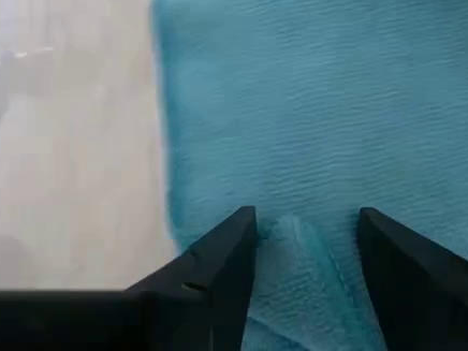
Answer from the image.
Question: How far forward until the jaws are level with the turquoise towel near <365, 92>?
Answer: approx. 1.2 in

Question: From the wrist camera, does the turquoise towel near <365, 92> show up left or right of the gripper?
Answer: right

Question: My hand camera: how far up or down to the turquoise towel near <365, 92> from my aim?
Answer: 1.4 in up

